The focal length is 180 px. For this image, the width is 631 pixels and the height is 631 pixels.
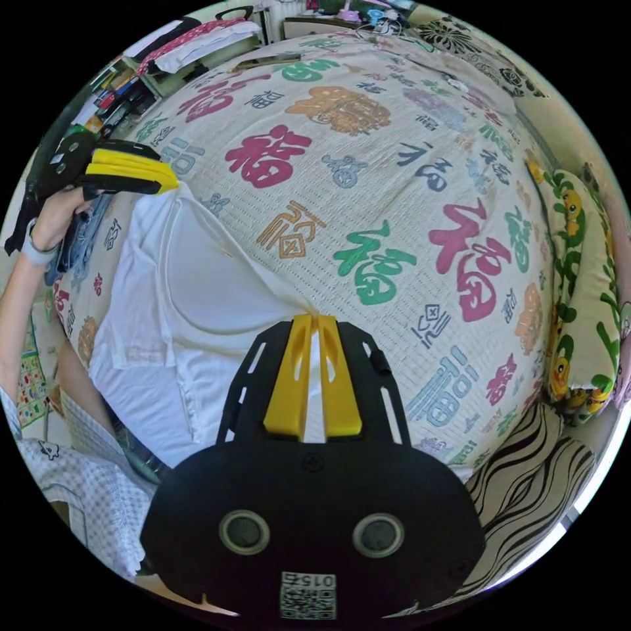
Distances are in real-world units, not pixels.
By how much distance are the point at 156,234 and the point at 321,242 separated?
0.900 feet

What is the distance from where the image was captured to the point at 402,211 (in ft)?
0.73

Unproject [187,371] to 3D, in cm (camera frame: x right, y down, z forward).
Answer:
(-20.4, 8.6, 25.0)

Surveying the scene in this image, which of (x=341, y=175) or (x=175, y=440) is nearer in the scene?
(x=341, y=175)

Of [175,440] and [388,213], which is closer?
[388,213]

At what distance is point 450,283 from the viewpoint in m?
0.24

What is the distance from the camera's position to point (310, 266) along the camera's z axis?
0.23 m

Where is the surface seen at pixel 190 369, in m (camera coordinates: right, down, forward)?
(-0.197, 0.082, 0.249)

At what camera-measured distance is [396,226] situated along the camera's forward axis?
0.736 ft

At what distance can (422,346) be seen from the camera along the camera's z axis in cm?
25.0

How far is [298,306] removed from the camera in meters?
0.24

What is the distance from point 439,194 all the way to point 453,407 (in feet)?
1.26

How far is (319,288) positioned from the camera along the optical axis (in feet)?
0.77

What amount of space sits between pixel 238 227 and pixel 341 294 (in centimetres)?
17.0

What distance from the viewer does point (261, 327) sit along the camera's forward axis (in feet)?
0.79

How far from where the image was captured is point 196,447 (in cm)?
26.8

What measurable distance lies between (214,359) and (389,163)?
0.40 metres

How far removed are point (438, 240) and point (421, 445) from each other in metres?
0.38

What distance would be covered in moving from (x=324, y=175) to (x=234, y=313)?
0.761ft

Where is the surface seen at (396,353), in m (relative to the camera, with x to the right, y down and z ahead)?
(0.120, 0.052, 0.250)
